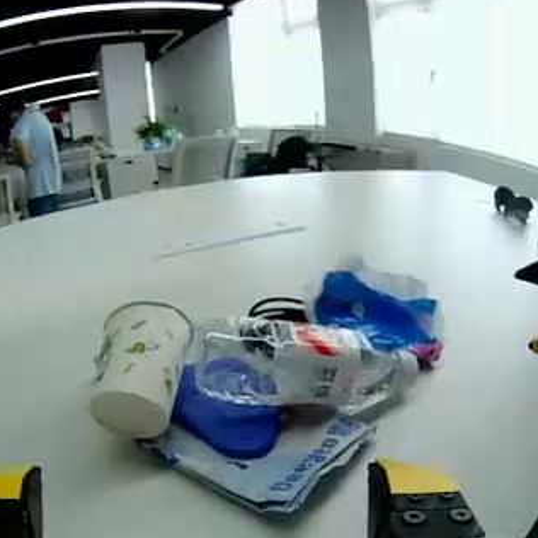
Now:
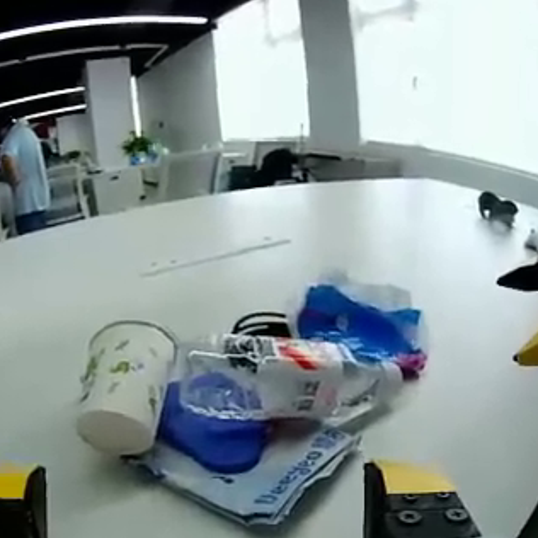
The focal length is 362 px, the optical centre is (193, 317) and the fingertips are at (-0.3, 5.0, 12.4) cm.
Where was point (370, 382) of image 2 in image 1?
[386, 371]
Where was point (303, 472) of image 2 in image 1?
[319, 460]
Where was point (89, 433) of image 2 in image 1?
[103, 414]
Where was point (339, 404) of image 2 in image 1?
[355, 392]
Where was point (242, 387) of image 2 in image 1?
[258, 371]
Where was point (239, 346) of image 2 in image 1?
[256, 329]
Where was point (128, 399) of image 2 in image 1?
[144, 380]
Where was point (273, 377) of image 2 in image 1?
[290, 362]
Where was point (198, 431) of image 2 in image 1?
[212, 415]
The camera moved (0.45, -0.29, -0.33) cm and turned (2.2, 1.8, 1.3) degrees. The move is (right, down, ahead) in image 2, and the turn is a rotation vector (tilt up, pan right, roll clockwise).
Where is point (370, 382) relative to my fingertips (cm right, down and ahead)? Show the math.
In image 1: (386, 371)
Lens distortion: too large to triangulate
Depth by eye: about 25.2 cm
Right of the camera: about 13.7 cm
Down from the camera: about 5.0 cm
From the fingertips = (right, down, depth) - fingertips = (13.7, 5.0, 25.2) - (-0.3, 5.0, 12.4) = (14.0, 0.0, 12.8) cm
Between the fingers? no
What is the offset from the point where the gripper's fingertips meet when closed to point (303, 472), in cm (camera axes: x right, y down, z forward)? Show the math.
In image 1: (319, 460)
Lens distortion: too large to triangulate
Depth by eye: about 20.1 cm
Right of the camera: about 6.8 cm
Down from the camera: about 9.5 cm
From the fingertips = (right, down, depth) - fingertips = (6.8, 9.5, 20.1) - (-0.3, 5.0, 12.4) = (7.1, 4.5, 7.7) cm
Between the fingers? no
